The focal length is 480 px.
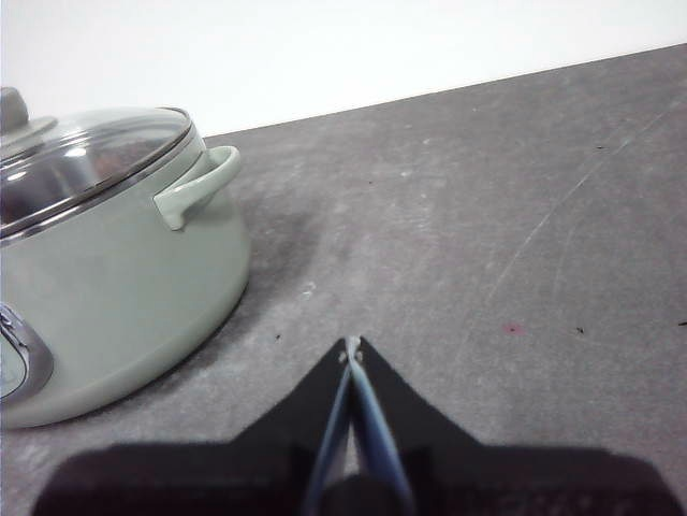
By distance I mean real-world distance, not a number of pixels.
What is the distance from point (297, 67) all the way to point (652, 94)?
1.586 feet

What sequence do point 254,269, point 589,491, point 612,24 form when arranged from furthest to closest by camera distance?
point 612,24 → point 254,269 → point 589,491

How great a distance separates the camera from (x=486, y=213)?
413 millimetres

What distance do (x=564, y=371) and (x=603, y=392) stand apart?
0.02 m

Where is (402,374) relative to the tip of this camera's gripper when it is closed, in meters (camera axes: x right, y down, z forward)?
(0.030, 0.044, 0.153)

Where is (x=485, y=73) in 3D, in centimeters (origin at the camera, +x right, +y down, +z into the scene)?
(19.6, -26.8, 71.4)

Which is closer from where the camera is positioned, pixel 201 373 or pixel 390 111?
pixel 201 373

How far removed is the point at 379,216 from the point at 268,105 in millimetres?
434

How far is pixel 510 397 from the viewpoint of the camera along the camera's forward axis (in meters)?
0.26

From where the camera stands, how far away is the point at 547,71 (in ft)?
2.24

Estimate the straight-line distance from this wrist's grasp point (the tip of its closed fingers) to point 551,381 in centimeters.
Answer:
16.8

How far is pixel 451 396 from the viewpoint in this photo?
0.27m

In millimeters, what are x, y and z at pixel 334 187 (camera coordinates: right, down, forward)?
(-20, -77, 541)

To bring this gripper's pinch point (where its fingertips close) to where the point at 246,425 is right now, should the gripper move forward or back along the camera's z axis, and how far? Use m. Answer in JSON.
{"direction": "forward", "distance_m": 0.151}

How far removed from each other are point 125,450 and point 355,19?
74.1cm

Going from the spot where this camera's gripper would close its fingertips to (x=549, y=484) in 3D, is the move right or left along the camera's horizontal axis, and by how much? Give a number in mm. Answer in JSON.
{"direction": "right", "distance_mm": 22}

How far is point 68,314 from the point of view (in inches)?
10.54

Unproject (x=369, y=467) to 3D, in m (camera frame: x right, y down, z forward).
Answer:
(0.004, 0.044, 0.101)

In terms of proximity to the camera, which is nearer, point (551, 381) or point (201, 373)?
point (551, 381)

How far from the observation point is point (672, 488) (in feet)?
0.66

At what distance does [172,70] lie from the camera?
788 mm

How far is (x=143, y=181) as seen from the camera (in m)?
0.29

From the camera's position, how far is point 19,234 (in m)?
0.25

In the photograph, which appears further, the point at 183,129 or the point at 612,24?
the point at 612,24

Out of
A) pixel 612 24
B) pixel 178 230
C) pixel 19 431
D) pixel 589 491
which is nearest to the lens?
pixel 589 491

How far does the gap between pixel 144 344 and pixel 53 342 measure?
0.05 m

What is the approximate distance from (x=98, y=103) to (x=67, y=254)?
0.70 metres
